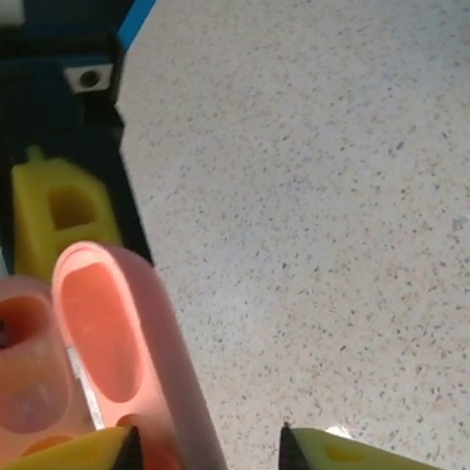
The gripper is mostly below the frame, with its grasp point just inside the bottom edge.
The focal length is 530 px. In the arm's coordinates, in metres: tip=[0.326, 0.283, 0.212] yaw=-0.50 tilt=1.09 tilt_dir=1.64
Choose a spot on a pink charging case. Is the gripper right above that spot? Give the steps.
Pink charging case: at (111, 304)
Where the gripper would land: (209, 453)
Error right in the image ≈ -0.006 m
Error up in the image ≈ 0.025 m
Image right, in the arm's axes = (cos(yaw), sin(yaw)) = (cos(-0.50), sin(-0.50)) = (0.878, -0.479)
Image up, in the arm's axes = (-sin(yaw), cos(yaw)) = (0.479, 0.878)
Move = error right · image right + error up · image up = -0.006 · (0.878, -0.479) + 0.025 · (0.479, 0.878) = (0.007, 0.025) m
Target = tip + move = (0.326, 0.283) + (0.007, 0.025) = (0.333, 0.308) m
Length of the move = √(0.007² + 0.025²) = 0.026 m
Lined up (within 0.02 m)? 0.026 ≥ 0.02, so no
